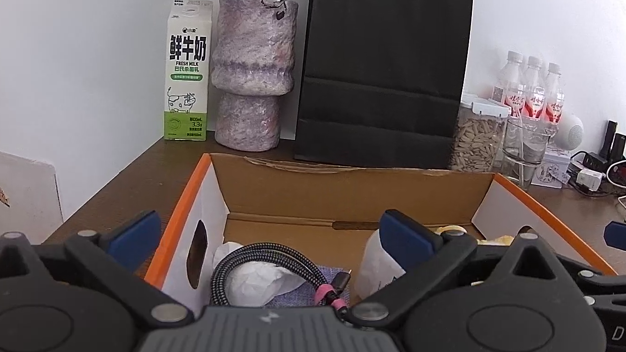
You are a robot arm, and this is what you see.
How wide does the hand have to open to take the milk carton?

6.9 centimeters

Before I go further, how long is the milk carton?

23.4 centimeters

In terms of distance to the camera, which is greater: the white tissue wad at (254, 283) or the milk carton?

The milk carton

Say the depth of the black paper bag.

48.2 centimeters

